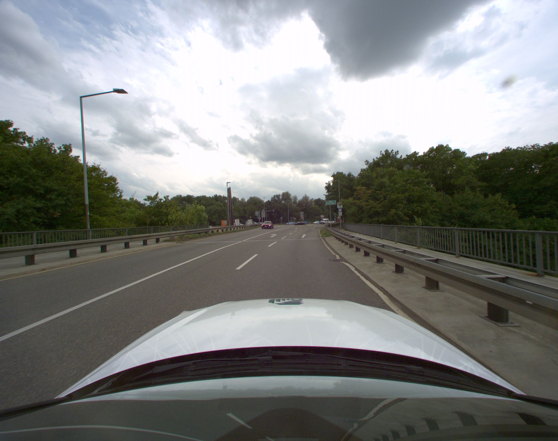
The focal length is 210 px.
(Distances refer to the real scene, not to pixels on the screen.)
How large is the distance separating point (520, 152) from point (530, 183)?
23.9 feet

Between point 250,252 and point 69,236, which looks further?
point 69,236

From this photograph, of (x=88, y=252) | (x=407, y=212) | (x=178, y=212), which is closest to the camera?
(x=88, y=252)

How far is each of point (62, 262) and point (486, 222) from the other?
38.8m

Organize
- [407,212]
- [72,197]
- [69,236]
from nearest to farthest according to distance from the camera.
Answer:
[69,236]
[72,197]
[407,212]

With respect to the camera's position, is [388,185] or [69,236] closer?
[69,236]

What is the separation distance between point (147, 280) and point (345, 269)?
5.57m

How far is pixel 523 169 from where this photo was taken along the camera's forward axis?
135 feet

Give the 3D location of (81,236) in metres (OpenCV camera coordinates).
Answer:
(-11.20, 0.92, 11.59)

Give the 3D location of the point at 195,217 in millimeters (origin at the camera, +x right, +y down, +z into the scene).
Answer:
(-10384, -176, 24847)

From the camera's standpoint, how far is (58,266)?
268 inches

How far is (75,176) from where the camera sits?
1399cm

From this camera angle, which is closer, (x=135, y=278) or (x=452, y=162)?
(x=135, y=278)

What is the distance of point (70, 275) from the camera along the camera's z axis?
581 cm

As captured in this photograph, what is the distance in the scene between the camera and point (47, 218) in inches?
460

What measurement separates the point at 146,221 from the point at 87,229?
467 inches

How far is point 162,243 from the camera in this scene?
13246mm

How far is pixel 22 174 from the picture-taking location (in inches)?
422

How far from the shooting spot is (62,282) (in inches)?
205

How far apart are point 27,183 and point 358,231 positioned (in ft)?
77.3

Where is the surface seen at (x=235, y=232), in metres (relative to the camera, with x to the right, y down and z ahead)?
(-5.84, 1.63, 25.80)

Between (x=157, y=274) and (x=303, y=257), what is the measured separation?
17.1 feet

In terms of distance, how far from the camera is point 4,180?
33.7ft
